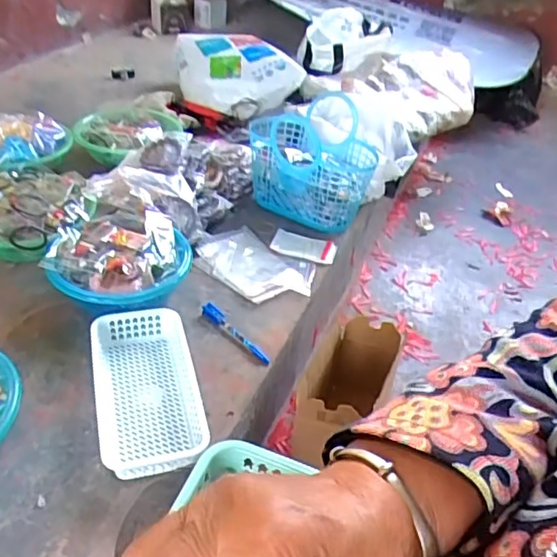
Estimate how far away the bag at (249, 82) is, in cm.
172.5
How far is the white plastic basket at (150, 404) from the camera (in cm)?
80.3
